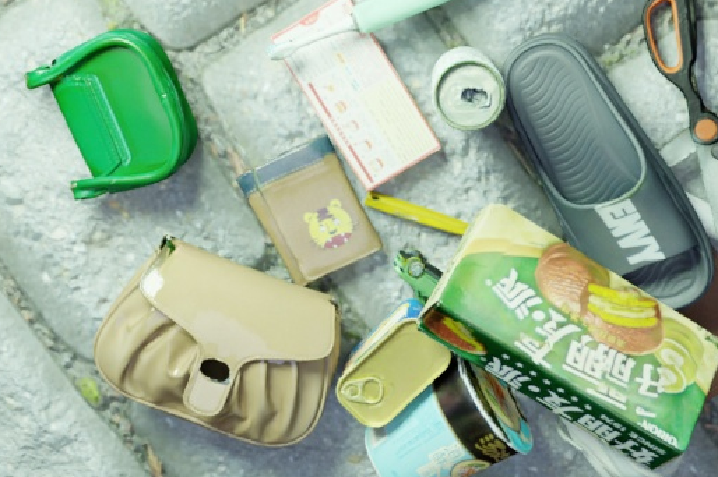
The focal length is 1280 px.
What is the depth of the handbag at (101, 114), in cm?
107.6
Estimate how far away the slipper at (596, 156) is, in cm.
107.8
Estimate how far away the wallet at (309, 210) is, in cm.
111.8
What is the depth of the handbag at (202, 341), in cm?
110.3
